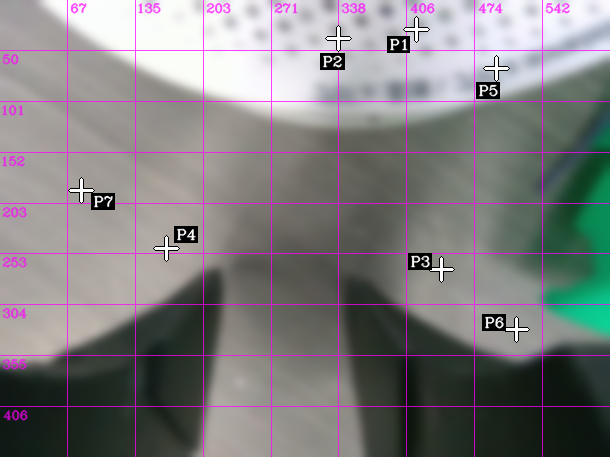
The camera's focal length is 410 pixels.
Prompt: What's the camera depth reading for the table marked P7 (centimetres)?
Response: 15.6 cm.

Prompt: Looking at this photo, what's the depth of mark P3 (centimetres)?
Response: 15.0 cm.

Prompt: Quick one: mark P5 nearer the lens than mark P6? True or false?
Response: True.

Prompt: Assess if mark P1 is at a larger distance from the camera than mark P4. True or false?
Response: False.

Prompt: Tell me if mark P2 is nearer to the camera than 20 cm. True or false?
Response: True.

